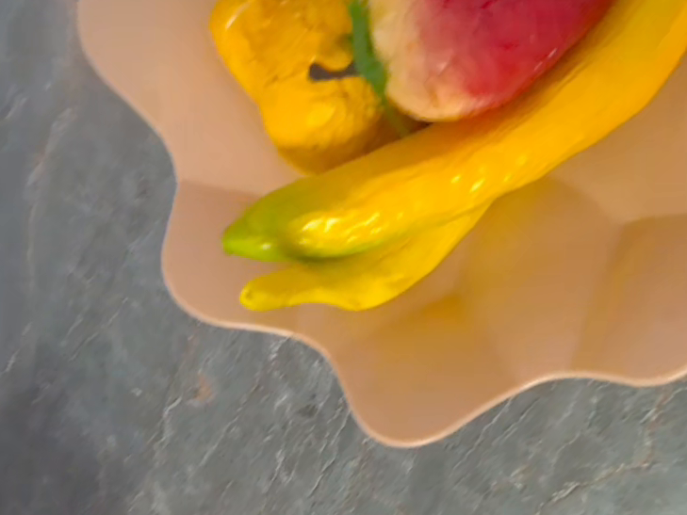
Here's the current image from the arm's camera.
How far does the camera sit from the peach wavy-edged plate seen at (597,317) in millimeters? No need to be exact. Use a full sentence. The camera's distance to the peach wavy-edged plate seen at (597,317) comes out to 184mm.
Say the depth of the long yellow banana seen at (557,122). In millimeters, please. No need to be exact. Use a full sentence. In camera coordinates, the long yellow banana seen at (557,122) has a depth of 180mm.
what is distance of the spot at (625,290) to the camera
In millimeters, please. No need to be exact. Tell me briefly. From the lens, the spot at (625,290) is about 179mm away.
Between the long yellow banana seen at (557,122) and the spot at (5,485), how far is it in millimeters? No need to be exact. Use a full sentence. The Euclidean distance from the spot at (5,485) to the long yellow banana seen at (557,122) measures 428mm.
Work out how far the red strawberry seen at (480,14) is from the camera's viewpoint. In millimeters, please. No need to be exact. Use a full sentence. From where the picture was taken, the red strawberry seen at (480,14) is about 156mm away.
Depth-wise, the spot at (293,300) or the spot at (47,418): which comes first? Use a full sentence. Checking the spot at (293,300) against the spot at (47,418), the one with less depth is the spot at (293,300).
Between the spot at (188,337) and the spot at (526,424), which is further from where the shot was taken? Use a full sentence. Between the spot at (526,424) and the spot at (188,337), the greater distance from the camera belongs to the spot at (188,337).
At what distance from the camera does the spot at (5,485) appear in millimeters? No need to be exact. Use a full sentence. Along the camera's viewing axis, the spot at (5,485) is 461mm out.
